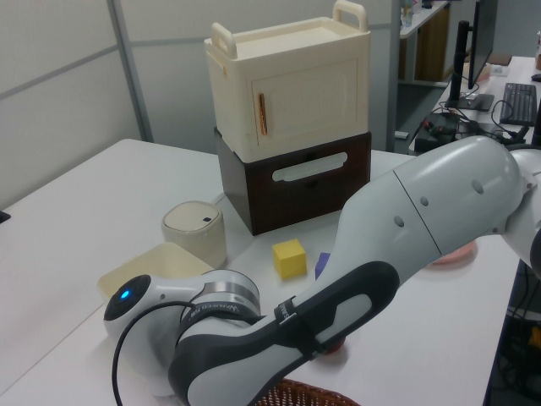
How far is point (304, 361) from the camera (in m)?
0.523
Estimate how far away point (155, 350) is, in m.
0.590
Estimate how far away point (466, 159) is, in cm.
51.7
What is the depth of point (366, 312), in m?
0.514
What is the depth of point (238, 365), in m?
0.505
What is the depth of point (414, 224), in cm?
51.6
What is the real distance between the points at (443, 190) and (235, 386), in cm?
28.2
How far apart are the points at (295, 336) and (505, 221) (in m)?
0.264
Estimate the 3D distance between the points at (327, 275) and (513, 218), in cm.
21.2
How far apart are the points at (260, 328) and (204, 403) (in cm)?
9.1
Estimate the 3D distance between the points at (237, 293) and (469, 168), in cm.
28.4
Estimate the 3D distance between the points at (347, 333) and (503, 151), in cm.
24.3
